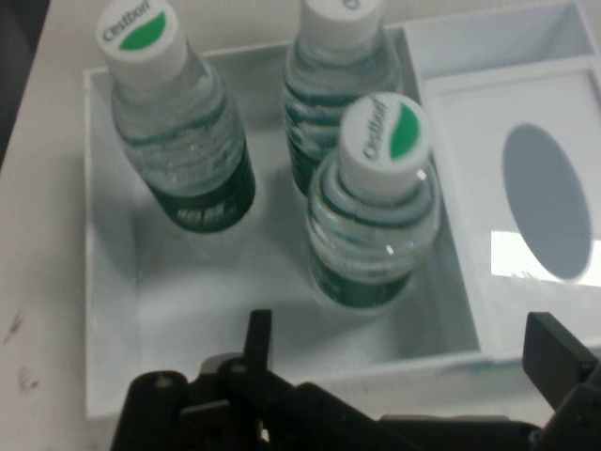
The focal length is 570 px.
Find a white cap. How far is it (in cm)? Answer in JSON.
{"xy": [141, 38], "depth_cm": 21.8}
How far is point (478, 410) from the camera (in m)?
0.34
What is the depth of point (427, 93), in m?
0.34
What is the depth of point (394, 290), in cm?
31.4
